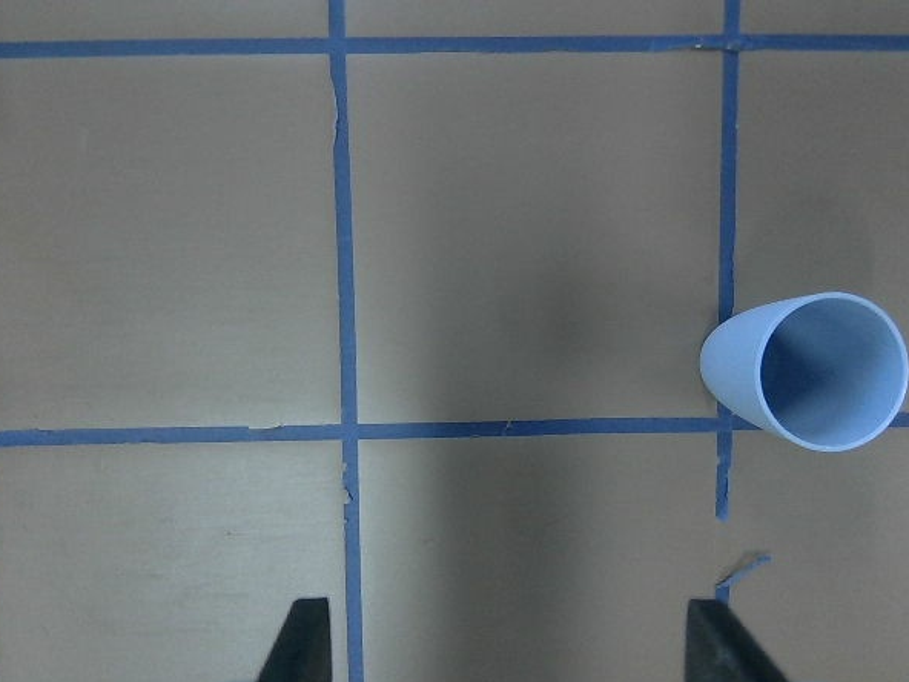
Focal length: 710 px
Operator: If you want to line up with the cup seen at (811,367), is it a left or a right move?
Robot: Right.
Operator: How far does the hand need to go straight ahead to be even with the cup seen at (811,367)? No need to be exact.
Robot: 0.28 m.
